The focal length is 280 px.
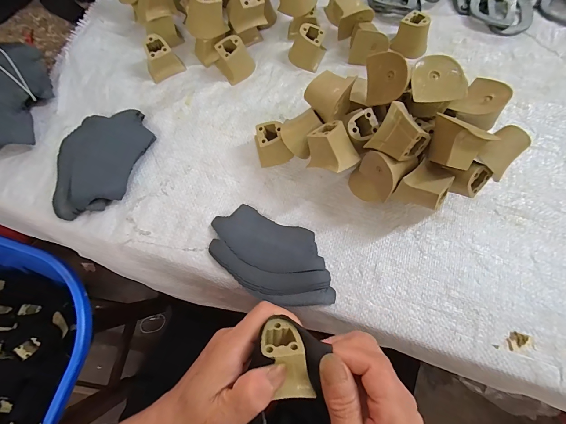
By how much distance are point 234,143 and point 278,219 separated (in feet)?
0.360

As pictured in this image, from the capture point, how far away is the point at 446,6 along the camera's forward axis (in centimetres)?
40.7

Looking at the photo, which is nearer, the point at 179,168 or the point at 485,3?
the point at 179,168

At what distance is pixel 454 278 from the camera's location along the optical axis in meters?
0.293

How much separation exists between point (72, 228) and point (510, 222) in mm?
478

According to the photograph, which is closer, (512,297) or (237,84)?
(512,297)

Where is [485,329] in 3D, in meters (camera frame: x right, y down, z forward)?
(0.198, 0.115, 0.278)

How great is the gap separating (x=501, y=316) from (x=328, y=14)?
0.431m

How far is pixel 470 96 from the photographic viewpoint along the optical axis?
28.9 cm

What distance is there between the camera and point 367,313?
0.283 m

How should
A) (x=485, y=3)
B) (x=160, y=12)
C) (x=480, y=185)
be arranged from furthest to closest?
(x=485, y=3)
(x=160, y=12)
(x=480, y=185)

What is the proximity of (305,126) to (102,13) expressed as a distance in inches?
13.95

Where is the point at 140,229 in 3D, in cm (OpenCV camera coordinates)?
(-15.3, 1.9, 30.6)

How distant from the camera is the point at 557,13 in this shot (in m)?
0.394

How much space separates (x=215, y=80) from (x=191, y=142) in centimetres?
9.6

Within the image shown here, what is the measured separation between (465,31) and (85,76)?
0.511 m

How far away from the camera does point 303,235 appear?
301 millimetres

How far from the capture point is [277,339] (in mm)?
198

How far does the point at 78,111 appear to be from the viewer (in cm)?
35.8

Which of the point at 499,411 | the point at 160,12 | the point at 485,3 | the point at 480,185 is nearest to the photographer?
the point at 480,185

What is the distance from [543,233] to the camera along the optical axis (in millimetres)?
305

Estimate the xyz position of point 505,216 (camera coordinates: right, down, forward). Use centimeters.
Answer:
(24.4, 0.5, 31.2)

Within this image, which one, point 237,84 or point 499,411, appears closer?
point 237,84
